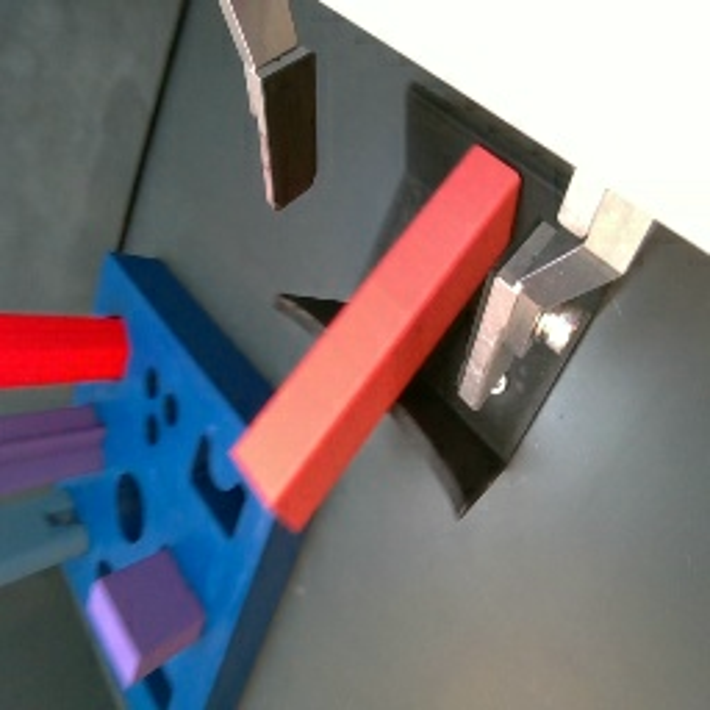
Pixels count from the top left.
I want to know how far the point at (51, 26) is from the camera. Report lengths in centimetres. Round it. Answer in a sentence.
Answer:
The range from the camera to the point at (51, 26) is 35 centimetres.
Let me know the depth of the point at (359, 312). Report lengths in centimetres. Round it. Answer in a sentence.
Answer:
The depth of the point at (359, 312) is 18 centimetres.
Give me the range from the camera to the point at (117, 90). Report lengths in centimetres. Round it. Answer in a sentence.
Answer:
The distance between the camera and the point at (117, 90) comes out to 38 centimetres.
